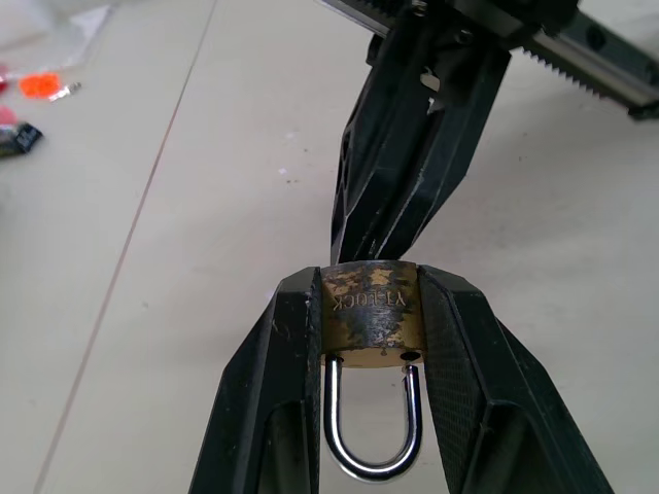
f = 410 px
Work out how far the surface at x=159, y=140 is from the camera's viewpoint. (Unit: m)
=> Roughly 0.302 m.
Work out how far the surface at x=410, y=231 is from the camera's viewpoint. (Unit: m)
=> Roughly 0.097 m.
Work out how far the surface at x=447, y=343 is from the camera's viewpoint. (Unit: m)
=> Roughly 0.073 m.
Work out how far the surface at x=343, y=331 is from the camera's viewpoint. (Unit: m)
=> Roughly 0.086 m.
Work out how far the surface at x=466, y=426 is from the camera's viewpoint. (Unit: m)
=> Roughly 0.063 m.
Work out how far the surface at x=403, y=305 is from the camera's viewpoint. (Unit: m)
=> Roughly 0.088 m.
